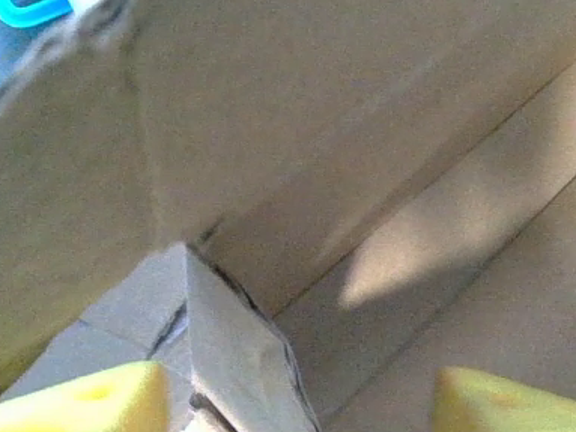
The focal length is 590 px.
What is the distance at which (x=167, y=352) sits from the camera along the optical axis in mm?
309

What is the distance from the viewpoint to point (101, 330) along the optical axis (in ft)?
1.12

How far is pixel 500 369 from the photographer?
24.3 centimetres

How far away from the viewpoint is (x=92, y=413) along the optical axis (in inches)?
2.94

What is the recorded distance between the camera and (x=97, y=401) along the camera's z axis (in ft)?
0.26

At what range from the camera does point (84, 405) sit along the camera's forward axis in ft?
0.25

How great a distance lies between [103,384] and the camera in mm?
84
